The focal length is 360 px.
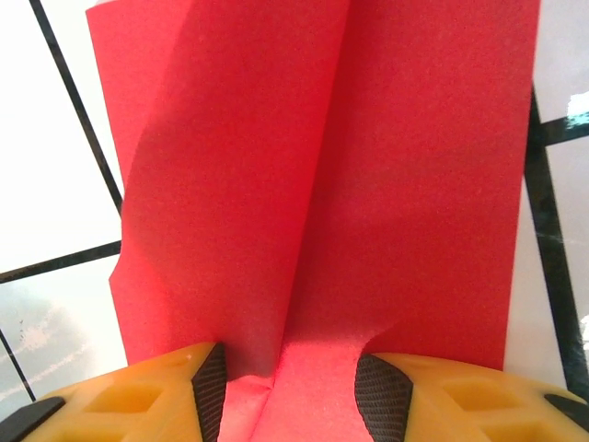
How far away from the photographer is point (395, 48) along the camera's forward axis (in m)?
0.06

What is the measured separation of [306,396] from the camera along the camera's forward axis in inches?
3.54

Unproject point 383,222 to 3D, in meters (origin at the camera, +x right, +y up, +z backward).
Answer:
(0.017, 0.000, -0.071)

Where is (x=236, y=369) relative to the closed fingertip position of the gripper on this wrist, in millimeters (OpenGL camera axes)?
(-17, -3, 0)

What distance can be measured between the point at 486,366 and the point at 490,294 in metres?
0.02

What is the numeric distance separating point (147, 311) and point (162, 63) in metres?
0.06

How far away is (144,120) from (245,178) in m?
0.03

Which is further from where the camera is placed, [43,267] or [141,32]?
[43,267]

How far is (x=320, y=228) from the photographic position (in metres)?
0.08

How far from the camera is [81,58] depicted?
0.271ft

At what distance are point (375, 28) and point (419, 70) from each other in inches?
0.40

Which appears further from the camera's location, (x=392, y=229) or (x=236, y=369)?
(x=236, y=369)

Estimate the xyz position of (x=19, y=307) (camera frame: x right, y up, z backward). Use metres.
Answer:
(-0.096, -0.029, -0.126)

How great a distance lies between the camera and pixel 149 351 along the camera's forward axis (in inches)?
3.99

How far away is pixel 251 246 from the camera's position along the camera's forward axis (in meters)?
0.08

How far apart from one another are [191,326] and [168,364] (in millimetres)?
16

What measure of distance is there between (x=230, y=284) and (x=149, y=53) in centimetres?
5.2

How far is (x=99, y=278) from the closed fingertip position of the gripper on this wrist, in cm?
6.2

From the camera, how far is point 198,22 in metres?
0.07

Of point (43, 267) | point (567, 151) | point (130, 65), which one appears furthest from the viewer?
point (43, 267)

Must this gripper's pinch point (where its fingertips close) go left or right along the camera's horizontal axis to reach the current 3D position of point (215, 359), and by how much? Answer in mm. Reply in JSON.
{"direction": "left", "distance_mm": 21}

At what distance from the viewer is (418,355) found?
0.08 metres

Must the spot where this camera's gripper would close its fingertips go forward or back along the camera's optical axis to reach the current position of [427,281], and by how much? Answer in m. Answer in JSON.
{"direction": "back", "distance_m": 0.022}

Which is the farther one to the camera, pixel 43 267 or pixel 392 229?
pixel 43 267

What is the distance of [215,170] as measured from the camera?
7.6cm

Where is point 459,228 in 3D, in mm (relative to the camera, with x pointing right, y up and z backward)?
(30, -1, -67)

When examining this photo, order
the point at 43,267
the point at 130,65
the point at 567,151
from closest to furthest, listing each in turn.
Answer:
the point at 567,151 < the point at 130,65 < the point at 43,267
